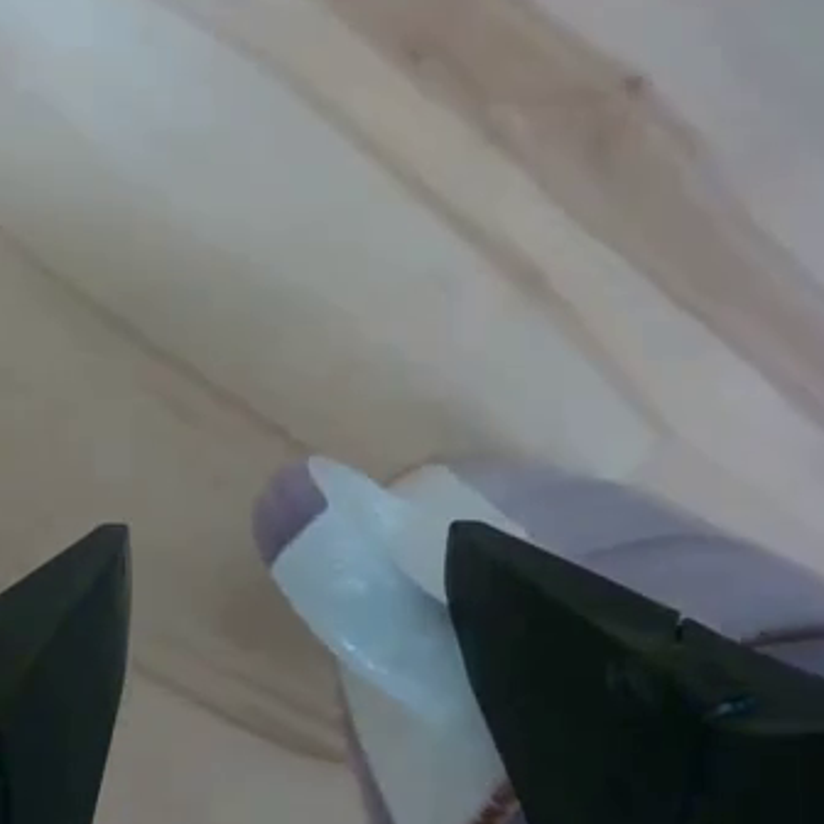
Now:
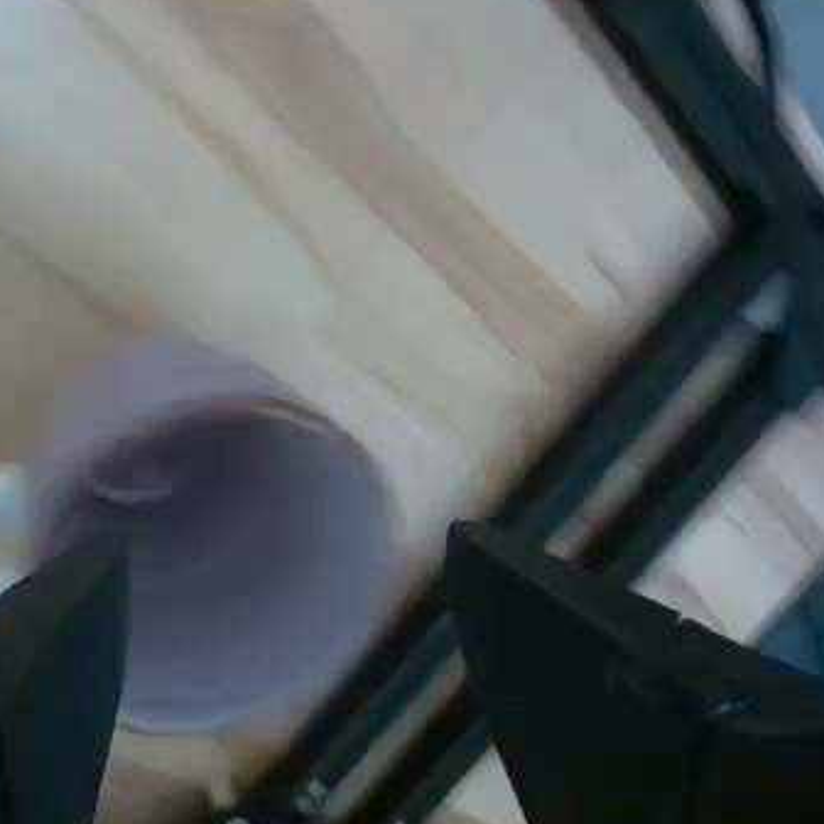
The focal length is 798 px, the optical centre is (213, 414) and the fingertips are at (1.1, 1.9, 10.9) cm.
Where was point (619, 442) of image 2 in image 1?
out of view
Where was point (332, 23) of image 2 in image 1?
[655, 85]
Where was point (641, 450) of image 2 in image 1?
out of view
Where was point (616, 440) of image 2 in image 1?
out of view
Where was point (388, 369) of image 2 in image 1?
[726, 527]
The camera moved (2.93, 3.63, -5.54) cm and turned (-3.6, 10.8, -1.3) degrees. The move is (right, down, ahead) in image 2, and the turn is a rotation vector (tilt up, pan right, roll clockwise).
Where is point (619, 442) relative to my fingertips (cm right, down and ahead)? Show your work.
In image 1: out of view, so can't triangulate
Depth ~ 31.1 cm
Right of the camera = (x - centre x) * depth / focal length = (619 - 213) * 31.1 / 798 = 15.8 cm
Down from the camera = (y - centre y) * depth / focal length = (442 - 414) * 31.1 / 798 = 1.1 cm
Offset = (right, down, depth) - fingertips = (15.8, 1.1, 31.1) - (1.1, 1.9, 10.9) = (14.7, -0.8, 20.2) cm
Is that point where the fingertips would close? no
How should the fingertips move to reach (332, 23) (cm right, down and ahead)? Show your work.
In image 1: (655, 85)
Lens distortion: small
Corrected for the turn = (655, 85) rotated by (3.6, -10.8, 1.3) degrees = (491, 63)
Shift in x = 491 - 332 = 159 px
Pixels from centre = 491 - 213 = 278 px
Depth = (focal length * move right - pixels from centre * move ahead) / shift = (798 * 2.93 - 278 * (-5.54)) / 159 = (2338.14 - (-1540.12)) / 159 = 3878.26 / 159 = 24.4 cm
Right of the camera ~ 3.7 cm
Down from the camera ~ -12.1 cm
Offset = (right, down, depth) - fingertips = (3.7, -12.1, 24.4) - (1.1, 1.9, 10.9) = (2.6, -14.0, 13.5) cm
Is that point where the fingertips would close? no
